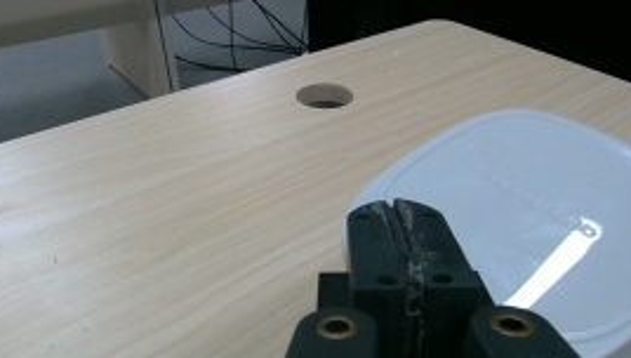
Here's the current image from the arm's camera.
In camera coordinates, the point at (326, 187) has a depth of 0.34 m.
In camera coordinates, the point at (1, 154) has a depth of 0.38 m.
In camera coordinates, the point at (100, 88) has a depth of 2.01 m.
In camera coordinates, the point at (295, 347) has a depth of 0.07 m.
